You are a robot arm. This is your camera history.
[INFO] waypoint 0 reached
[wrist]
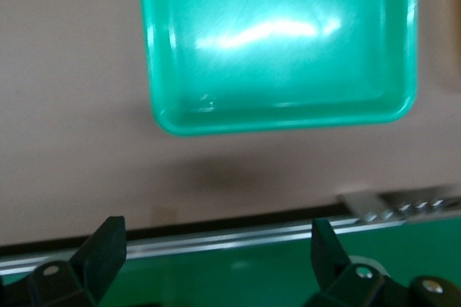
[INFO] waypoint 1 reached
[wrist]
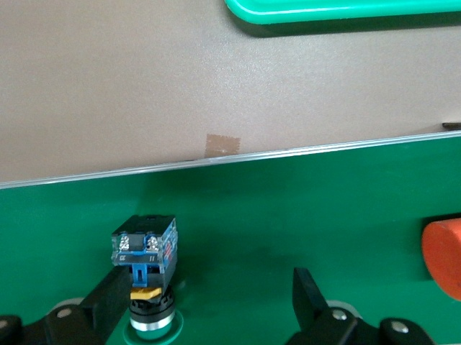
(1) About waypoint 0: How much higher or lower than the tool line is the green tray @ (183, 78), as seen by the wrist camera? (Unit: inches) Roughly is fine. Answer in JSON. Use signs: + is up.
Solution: {"up_in": 3}
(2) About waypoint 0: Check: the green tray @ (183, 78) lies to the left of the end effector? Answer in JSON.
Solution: {"result": true}
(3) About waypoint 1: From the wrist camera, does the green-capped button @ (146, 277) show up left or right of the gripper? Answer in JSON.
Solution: {"result": "left"}
